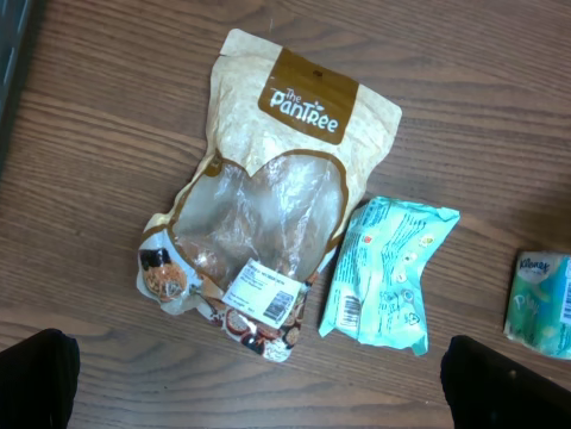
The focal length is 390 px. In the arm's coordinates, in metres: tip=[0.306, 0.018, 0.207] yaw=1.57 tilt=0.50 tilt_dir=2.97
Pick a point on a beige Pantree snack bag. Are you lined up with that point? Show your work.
Beige Pantree snack bag: at (236, 250)
Going straight down, the gripper lands at: (231, 272)
Error right in the image ≈ 0.004 m
Error up in the image ≈ 0.015 m
Image right, in the arm's axes = (cos(yaw), sin(yaw)) = (cos(1.57), sin(1.57)) = (0.001, 1.000)
Image up, in the arm's axes = (-sin(yaw), cos(yaw)) = (-1.000, 0.001)
Move = error right × image right + error up × image up = 0.004 × (0.001, 1.000) + 0.015 × (-1.000, 0.001) = (-0.015, 0.004) m
New position = tip + move = (0.306, 0.018) + (-0.015, 0.004) = (0.291, 0.022) m
Length of the move = √((-0.015)² + 0.004²) = 0.016 m
Lined up (within 0.02 m)? 0.016 < 0.02, so yes
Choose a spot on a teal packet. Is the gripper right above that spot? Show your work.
Teal packet: at (396, 232)
Going straight down, the gripper lands at: (231, 272)
Error right in the image ≈ 0.122 m
Error up in the image ≈ 0.029 m
Image right, in the arm's axes = (cos(yaw), sin(yaw)) = (cos(1.57), sin(1.57)) = (0.001, 1.000)
Image up, in the arm's axes = (-sin(yaw), cos(yaw)) = (-1.000, 0.001)
Move = error right × image right + error up × image up = 0.122 × (0.001, 1.000) + 0.029 × (-1.000, 0.001) = (-0.029, 0.122) m
New position = tip + move = (0.306, 0.018) + (-0.029, 0.122) = (0.277, 0.140) m
Length of the move = √((-0.029)² + 0.122²) = 0.125 m
Lined up (within 0.02 m)? 0.125 ≥ 0.02, so no
